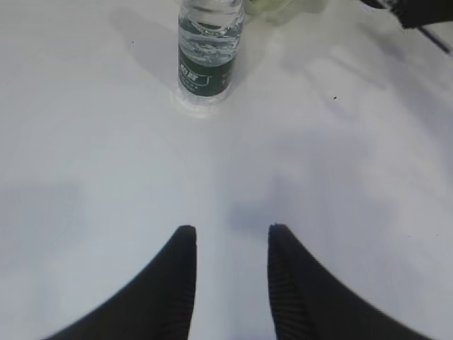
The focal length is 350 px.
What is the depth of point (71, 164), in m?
0.356
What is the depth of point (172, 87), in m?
0.402
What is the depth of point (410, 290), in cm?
36.2
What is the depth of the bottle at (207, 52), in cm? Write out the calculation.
Physical span: about 5.6 cm
Edges: (178, 52), (237, 52)
Span in pixels = 237 - 178 = 59 px
Depth = focal length * physical span / span in pixels = 350 * 5.6 / 59 = 33.2 cm
